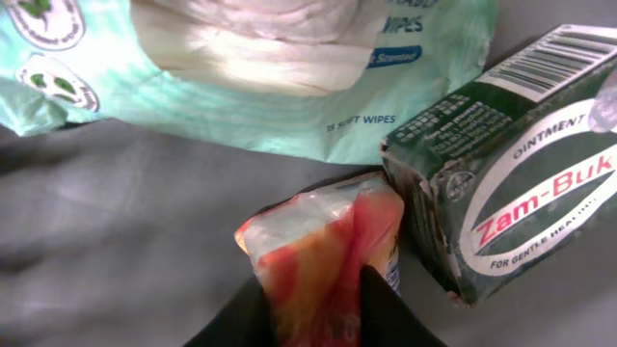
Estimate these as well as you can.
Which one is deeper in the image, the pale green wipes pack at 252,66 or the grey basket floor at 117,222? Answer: The grey basket floor.
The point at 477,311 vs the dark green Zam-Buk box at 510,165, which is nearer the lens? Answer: The dark green Zam-Buk box at 510,165.
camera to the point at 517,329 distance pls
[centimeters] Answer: 14.4 cm.
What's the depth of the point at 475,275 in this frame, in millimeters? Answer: 90 mm.
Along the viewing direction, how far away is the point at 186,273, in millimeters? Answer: 104 mm.
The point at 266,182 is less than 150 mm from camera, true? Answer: Yes.
